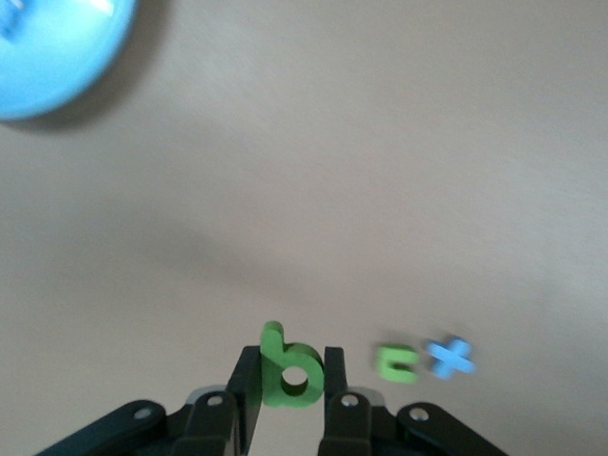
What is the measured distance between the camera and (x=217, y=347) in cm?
29.3

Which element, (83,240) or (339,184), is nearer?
(339,184)

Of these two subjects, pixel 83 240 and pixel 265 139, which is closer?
pixel 265 139

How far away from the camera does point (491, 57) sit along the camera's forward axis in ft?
0.796

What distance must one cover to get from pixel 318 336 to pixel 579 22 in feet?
0.835

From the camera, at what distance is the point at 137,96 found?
10.96 inches

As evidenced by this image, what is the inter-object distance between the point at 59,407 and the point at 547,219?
38.4 cm

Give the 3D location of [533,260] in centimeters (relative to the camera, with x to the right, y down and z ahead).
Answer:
(14.8, 2.1, 25.2)

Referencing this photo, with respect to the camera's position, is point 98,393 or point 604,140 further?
point 98,393

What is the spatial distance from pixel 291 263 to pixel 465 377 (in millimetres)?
142

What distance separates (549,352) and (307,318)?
0.533ft

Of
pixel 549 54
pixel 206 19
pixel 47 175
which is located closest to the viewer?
pixel 549 54

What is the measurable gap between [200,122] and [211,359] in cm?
16.9

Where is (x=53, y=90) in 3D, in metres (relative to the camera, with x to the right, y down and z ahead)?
(-0.162, -0.089, 0.265)

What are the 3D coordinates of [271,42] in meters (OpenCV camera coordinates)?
(-0.021, -0.120, 0.261)

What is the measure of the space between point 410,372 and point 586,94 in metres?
0.206

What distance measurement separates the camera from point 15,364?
0.322m

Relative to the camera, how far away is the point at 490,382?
26.6 cm

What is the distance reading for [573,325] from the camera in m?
0.253

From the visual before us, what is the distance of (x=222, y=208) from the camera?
27.9 centimetres

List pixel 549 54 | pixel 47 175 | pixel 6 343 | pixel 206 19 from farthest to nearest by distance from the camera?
pixel 6 343 > pixel 47 175 > pixel 206 19 > pixel 549 54

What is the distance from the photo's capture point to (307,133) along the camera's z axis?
0.265 meters

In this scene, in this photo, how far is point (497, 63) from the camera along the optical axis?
0.795ft
